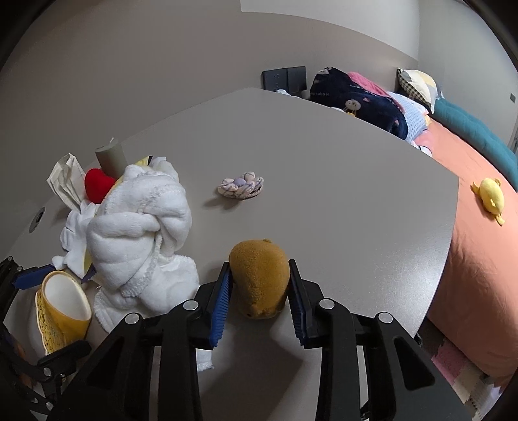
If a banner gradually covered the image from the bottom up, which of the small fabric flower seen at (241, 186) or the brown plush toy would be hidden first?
The brown plush toy.
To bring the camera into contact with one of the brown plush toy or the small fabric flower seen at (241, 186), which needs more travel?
The small fabric flower.
